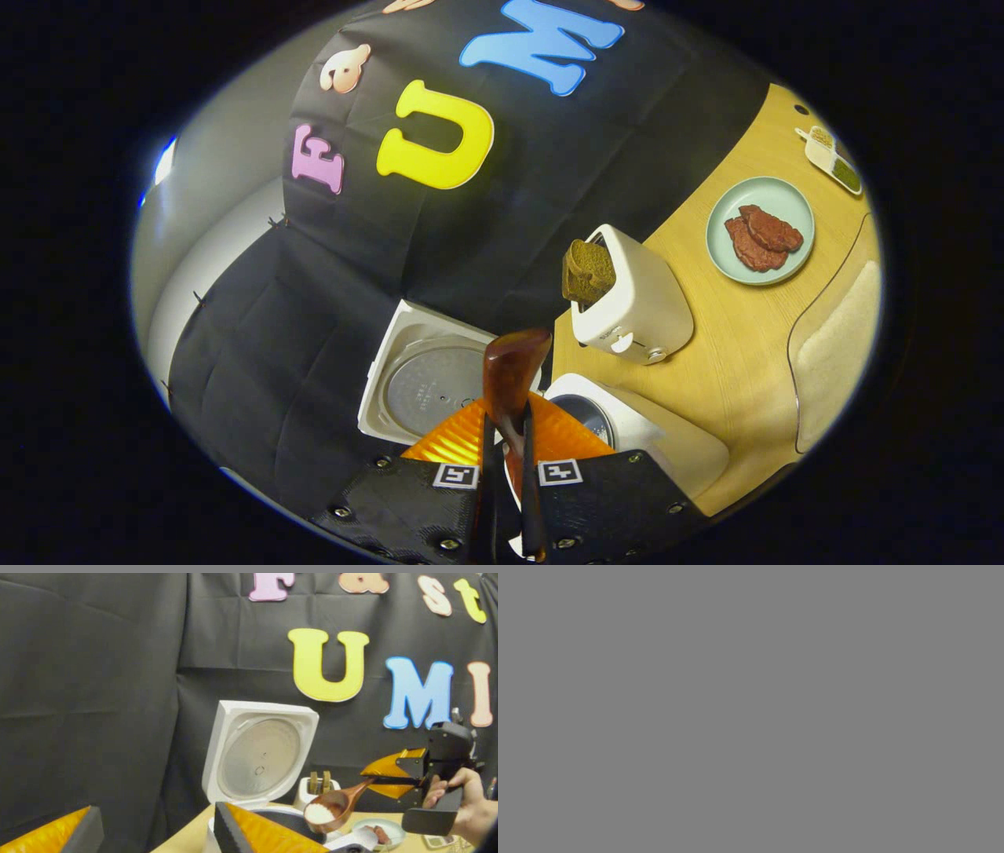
- Give me the direct distance from the spot at pixel 41,818 to the rice cooker at pixel 259,806. [centimetres]
- ~63.1 cm
- Identify the one closer to the camera: the spot at pixel 114,690 or the rice cooker at pixel 259,806.
- the rice cooker at pixel 259,806
- Estimate the camera's range to the spot at pixel 169,795. [centimetres]
- ~114.1 cm
- Could you estimate how far the spot at pixel 11,608 is from the camera? [centimetres]
- ~34.8 cm
- i need the depth for the spot at pixel 342,589
[centimetres]
- ~97.3 cm
- What's the camera depth reading for the spot at pixel 46,677? [centimetres]
- ~50.0 cm
- What distance separates the spot at pixel 139,633 from the camera? [centimetres]
- ~86.7 cm
- Can you tell how far the spot at pixel 41,818 is from the camera? [centimetres]
- ~49.7 cm
